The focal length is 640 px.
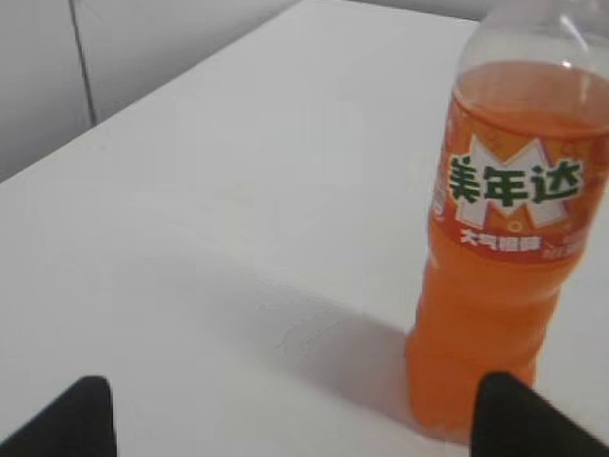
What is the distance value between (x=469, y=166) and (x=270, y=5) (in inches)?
24.22

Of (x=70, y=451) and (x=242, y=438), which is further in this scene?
(x=242, y=438)

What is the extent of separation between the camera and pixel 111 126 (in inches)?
21.42

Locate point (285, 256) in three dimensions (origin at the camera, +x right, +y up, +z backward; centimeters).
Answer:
(-1.2, -1.8, -40.4)

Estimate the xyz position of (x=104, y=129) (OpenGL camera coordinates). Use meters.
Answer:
(-0.170, 0.085, -0.540)

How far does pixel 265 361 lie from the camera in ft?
1.09

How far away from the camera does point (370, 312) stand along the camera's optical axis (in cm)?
36.7

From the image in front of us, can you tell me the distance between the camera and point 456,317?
0.27 metres

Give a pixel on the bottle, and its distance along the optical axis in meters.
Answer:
(521, 222), 0.234 meters

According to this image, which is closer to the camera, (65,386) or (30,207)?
(65,386)

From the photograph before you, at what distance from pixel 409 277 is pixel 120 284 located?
17.6cm

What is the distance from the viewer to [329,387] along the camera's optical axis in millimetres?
318

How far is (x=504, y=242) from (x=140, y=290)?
0.722 ft

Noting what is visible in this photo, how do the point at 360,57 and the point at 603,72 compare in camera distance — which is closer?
the point at 603,72

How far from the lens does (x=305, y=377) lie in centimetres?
32.3

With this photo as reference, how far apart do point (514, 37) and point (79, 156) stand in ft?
1.25

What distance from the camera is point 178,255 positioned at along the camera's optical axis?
40.1cm

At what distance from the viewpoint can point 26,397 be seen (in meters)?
0.31
